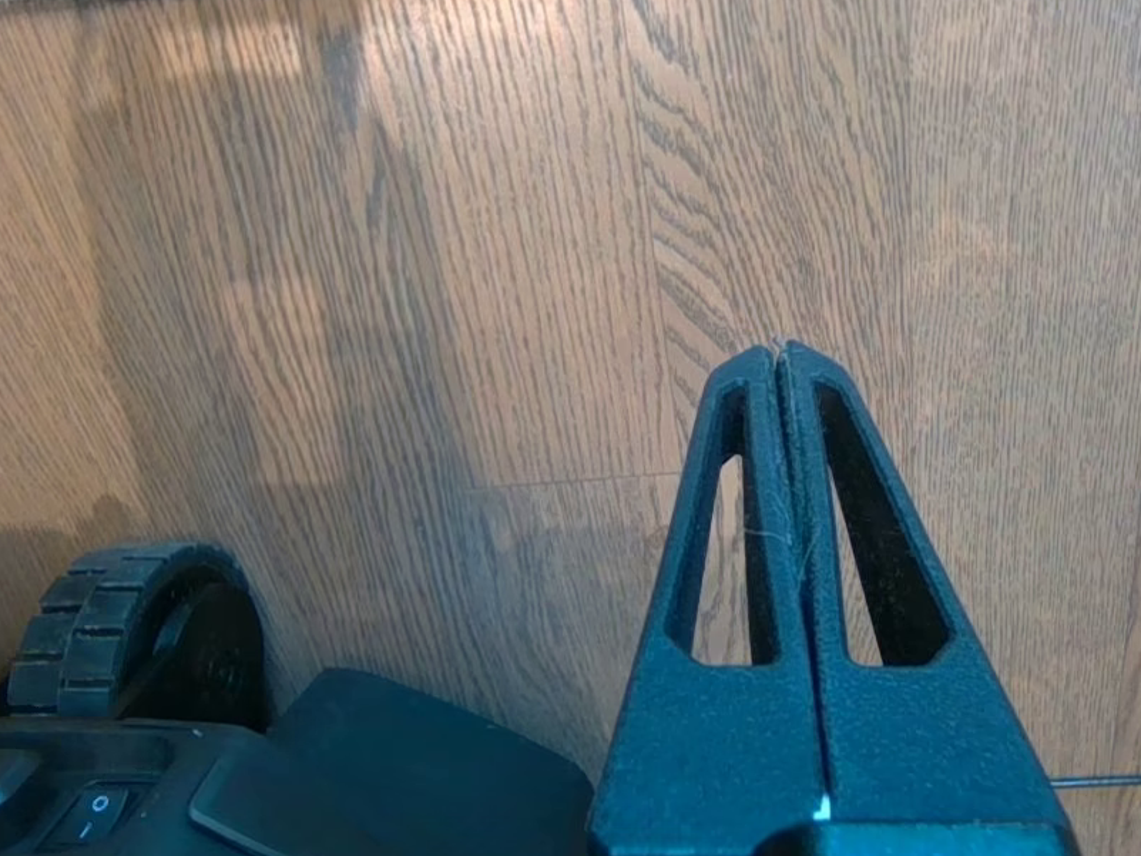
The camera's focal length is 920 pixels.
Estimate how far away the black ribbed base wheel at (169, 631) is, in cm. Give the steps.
Real size ≈ 12.5 cm
Endpoints: (28, 624), (261, 637)
Size in the image = sqrt((261 - 28)^2 + (637 - 624)^2) = 233 px
Distance = focal length * real size / size in the image = 920 * 12.5 / 233 = 49.4 cm
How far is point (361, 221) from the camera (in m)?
0.453
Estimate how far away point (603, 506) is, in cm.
51.5
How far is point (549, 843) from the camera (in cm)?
49.8
